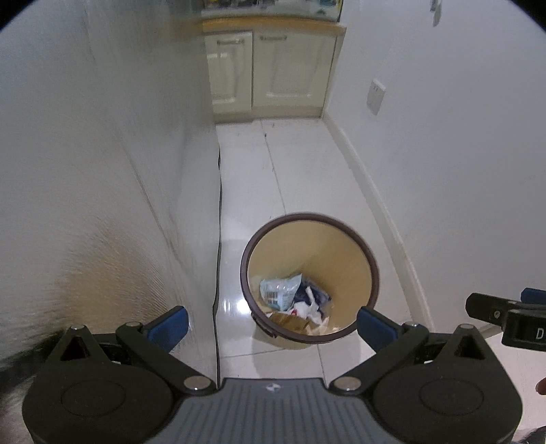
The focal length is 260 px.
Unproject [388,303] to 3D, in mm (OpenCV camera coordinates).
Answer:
(338, 156, 676)

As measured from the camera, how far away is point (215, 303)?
64.4cm

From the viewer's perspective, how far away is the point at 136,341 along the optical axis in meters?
0.08

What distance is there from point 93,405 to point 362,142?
3.177ft

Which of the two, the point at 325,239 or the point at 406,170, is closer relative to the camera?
the point at 325,239

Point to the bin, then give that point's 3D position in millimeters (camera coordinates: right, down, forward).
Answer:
[309, 277], at (93, 70, 643)

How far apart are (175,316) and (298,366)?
0.54 m

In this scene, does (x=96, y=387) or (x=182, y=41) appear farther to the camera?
(x=182, y=41)

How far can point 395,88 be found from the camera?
0.57 metres

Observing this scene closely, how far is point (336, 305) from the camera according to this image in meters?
0.60

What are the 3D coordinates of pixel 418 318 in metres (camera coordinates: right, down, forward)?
(0.421, 0.199, 0.629)

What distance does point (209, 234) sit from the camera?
58.6 centimetres

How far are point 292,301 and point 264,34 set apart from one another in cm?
94.7

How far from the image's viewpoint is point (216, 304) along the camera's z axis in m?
0.64

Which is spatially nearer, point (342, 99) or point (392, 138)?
point (392, 138)

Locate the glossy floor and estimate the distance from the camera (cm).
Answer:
(235,304), 65.0 cm

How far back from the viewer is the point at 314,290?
2.068 feet

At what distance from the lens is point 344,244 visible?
497 millimetres

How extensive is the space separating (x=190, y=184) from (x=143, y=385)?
0.42 meters
